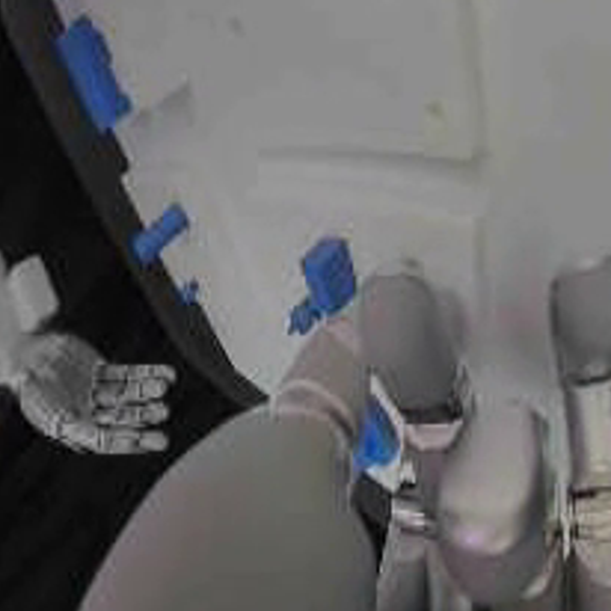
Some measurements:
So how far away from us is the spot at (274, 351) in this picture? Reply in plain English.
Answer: I'd estimate 31.9 centimetres.
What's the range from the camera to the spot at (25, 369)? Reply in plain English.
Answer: Roughly 36.4 centimetres.
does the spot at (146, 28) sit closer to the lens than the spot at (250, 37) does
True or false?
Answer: False.
